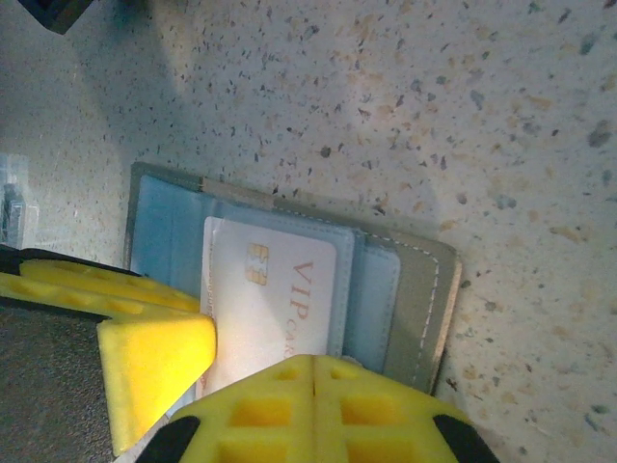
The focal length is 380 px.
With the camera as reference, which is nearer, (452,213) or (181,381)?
(452,213)

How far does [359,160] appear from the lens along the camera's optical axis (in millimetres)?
100

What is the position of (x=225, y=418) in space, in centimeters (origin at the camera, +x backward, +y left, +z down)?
(-6.5, 1.5, 3.1)

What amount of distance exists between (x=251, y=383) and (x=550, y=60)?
84 millimetres

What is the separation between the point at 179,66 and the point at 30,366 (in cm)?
13.0

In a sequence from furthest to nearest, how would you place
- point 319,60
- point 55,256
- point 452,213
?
point 55,256
point 319,60
point 452,213

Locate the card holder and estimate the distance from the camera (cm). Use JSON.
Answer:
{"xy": [405, 280], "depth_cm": 9.0}

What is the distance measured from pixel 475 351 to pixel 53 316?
0.309ft

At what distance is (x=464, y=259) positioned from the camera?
8.1 cm

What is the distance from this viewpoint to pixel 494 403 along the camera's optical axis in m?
0.08

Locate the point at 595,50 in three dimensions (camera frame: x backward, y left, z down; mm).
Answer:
(-65, -50, -32)

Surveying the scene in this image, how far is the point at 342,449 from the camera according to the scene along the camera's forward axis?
0.179ft

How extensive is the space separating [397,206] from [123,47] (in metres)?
0.19

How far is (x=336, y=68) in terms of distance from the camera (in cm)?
10.4

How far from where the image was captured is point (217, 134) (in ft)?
0.47

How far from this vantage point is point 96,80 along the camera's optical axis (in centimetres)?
23.3

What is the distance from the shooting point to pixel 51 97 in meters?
0.30

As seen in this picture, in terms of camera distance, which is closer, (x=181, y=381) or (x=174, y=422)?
(x=174, y=422)
